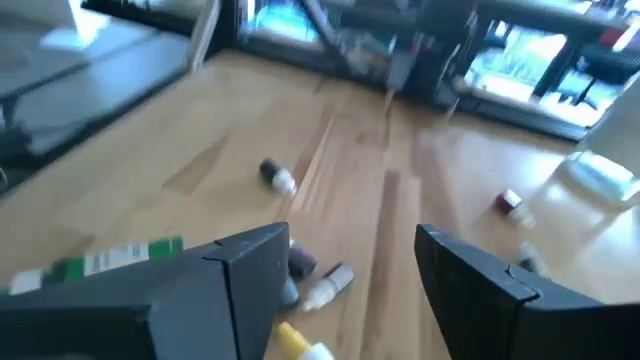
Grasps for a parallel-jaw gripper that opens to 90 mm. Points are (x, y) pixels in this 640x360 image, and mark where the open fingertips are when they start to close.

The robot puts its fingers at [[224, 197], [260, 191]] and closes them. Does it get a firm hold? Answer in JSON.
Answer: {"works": false, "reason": "misses"}

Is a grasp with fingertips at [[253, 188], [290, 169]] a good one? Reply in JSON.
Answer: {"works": true}

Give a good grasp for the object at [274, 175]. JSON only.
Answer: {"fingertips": [[257, 190], [290, 171]]}

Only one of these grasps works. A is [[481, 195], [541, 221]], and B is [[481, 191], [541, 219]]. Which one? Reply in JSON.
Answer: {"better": "A", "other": "slips"}

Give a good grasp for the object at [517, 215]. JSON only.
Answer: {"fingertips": [[491, 214], [529, 210]]}

